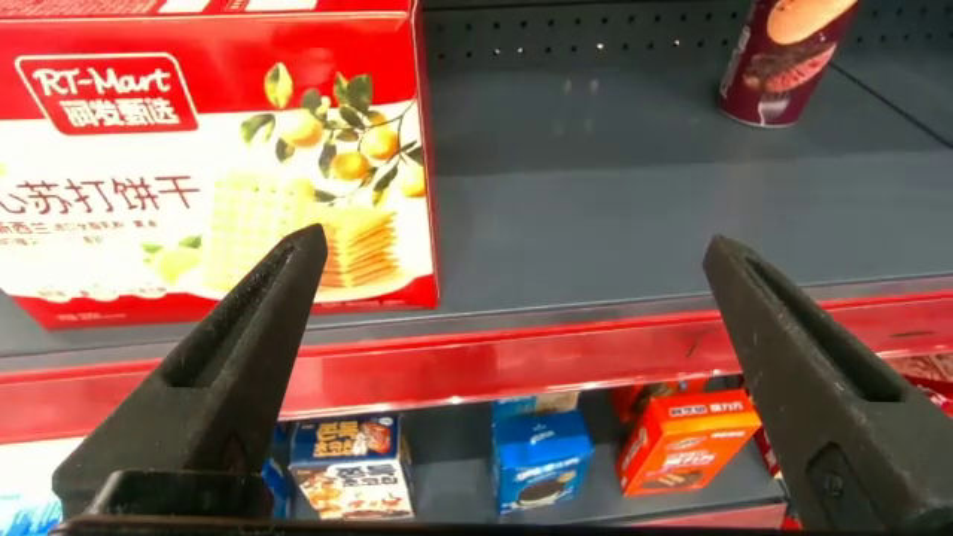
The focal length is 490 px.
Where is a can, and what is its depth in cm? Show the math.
Location: (782, 60)
Edge pixels: (742, 32), (824, 74)
Size in pixels = √((824 - 742)² + (74 - 32)²) = 92 px
True size ≈ 6.9 cm
Depth = focal length × true size / size in pixels = 490 × 6.9 / 92 = 36.8 cm
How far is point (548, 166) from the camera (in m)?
0.347
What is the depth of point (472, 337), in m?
0.255
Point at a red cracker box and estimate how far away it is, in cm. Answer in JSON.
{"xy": [209, 149], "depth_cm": 17.3}
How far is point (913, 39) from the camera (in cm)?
47.6
